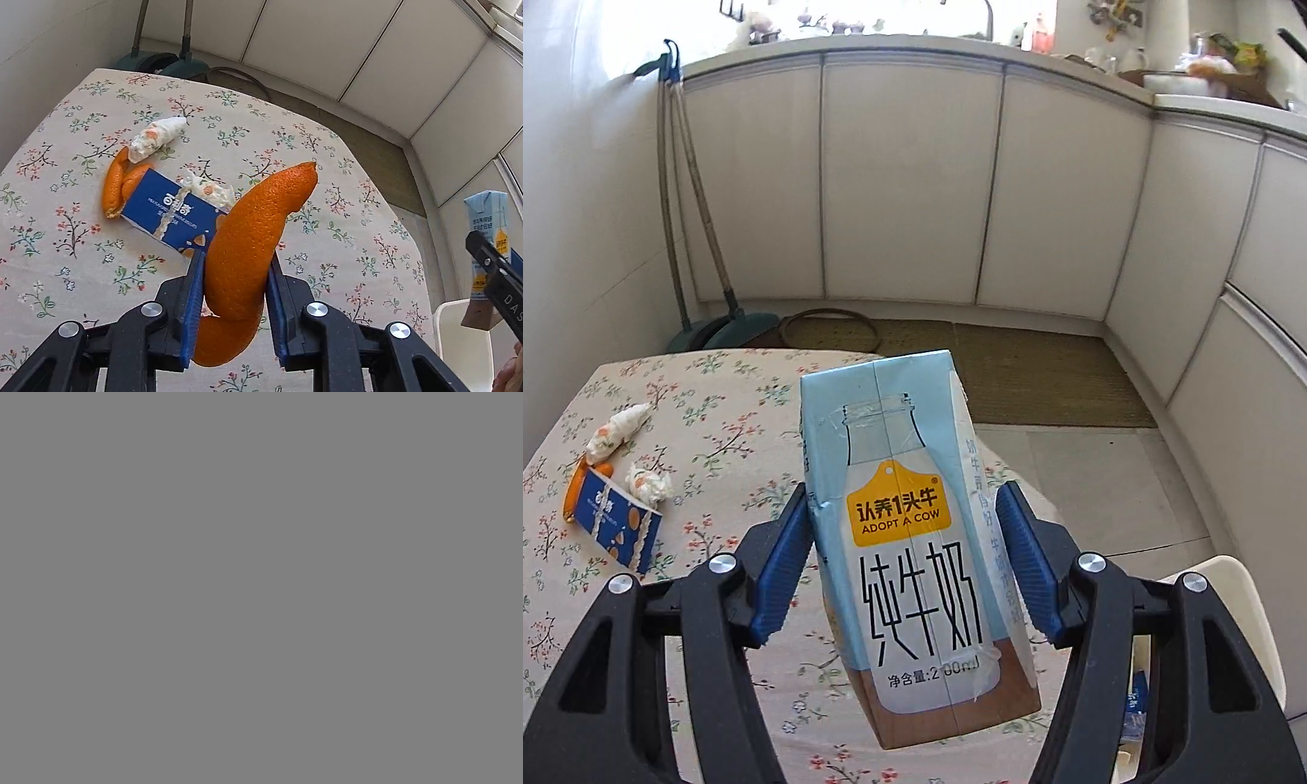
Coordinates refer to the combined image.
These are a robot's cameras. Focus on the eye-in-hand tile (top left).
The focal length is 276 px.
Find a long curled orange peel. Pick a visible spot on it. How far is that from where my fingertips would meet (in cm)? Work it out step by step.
Where the fingertips would meet: at (235, 262), depth ≈ 13.1 cm
Long curled orange peel: at (249, 238), depth ≈ 10.5 cm
Ahead = object depth - fingertip depth = 10.5 - 13.1 = -2.6 cm
Right of the fingertips ≈ 0.5 cm
Down from the fingertips ≈ -1.7 cm
Total distance = sqrt(ahead^2 + right^2 + down^2) = sqrt((-2.6)^2 + 0.5^2 + (-1.7)^2) = 3.1 cm
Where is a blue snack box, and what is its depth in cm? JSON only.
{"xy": [174, 213], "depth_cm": 25.4}
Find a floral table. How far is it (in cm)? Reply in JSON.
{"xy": [58, 256], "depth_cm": 21.5}
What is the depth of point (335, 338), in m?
0.062
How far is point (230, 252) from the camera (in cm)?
10.4
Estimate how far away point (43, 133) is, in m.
0.285
